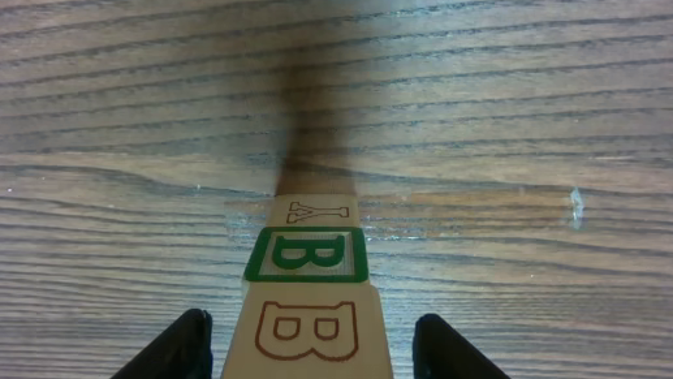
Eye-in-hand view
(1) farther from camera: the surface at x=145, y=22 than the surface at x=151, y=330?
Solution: no
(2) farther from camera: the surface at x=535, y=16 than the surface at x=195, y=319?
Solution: yes
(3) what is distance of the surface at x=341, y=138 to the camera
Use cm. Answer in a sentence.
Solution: Looking through the camera, the surface at x=341, y=138 is about 14.6 cm away.
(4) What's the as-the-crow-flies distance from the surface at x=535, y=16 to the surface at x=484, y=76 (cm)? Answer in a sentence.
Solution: A straight line from the surface at x=535, y=16 to the surface at x=484, y=76 would be 2.3 cm long.
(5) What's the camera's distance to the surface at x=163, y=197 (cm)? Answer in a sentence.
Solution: The surface at x=163, y=197 lies at roughly 15.3 cm from the camera.
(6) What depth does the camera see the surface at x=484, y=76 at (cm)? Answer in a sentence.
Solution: The camera is separated from the surface at x=484, y=76 by 13.9 cm.
